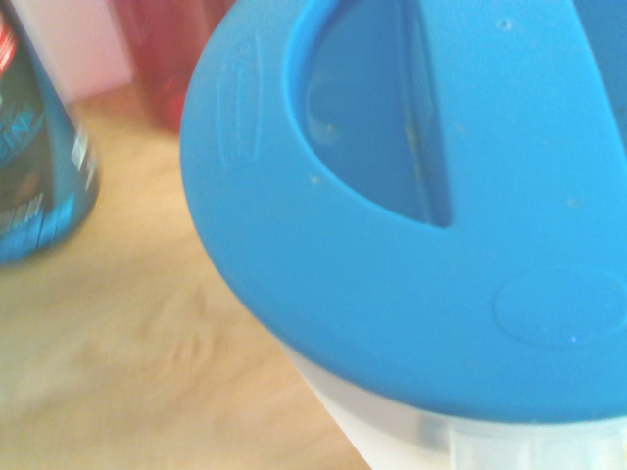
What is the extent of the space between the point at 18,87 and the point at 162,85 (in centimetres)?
13.5

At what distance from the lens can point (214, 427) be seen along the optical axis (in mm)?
387

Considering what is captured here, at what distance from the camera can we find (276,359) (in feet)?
1.350

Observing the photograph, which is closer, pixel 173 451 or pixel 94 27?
pixel 173 451

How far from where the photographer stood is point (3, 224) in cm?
39.8

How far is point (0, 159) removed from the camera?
36.0 cm

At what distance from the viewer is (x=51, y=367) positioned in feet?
1.334

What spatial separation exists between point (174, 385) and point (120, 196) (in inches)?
6.60

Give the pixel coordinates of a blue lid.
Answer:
(411, 196)

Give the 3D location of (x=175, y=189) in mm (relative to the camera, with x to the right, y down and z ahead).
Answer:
(-114, -33, 489)

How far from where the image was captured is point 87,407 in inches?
15.46

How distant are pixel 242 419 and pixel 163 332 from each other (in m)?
0.085

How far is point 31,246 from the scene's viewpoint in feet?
1.400

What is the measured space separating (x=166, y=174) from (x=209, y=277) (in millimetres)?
106

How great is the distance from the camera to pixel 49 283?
44.0 centimetres

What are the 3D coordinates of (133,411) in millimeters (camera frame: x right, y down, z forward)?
(-118, 119, 392)

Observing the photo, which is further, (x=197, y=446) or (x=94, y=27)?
(x=94, y=27)

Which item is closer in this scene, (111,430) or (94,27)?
(111,430)
